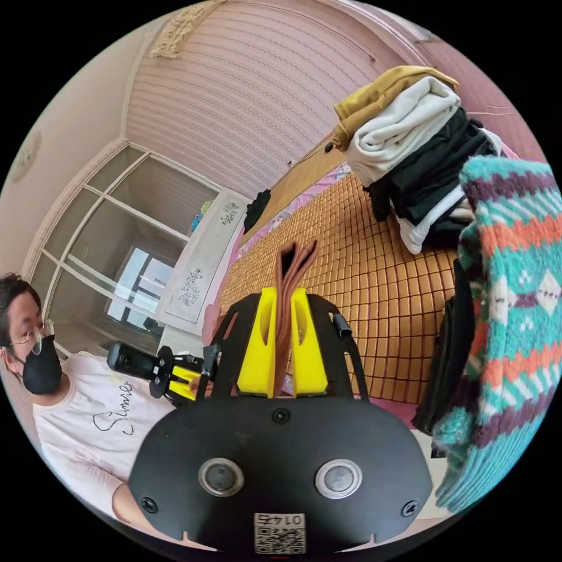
Q: Which is farther from the spot the photo was taken from, the point at (266, 189) or the point at (270, 208)?
A: the point at (266, 189)
Q: I want the one farther from the camera, the point at (162, 297) or the point at (222, 216).
A: the point at (222, 216)
Q: Which of these two is further from the camera: the point at (398, 374), the point at (260, 193)?
A: the point at (260, 193)
Q: What is the depth value of the point at (335, 381) (feet)?
A: 0.2 ft
Q: Determine the distance from the point at (222, 216) to the point at (398, 374). [feet]
A: 6.7 ft
Q: What distance separates the point at (266, 189) from the point at (162, 297) (feet)?
A: 5.5 ft
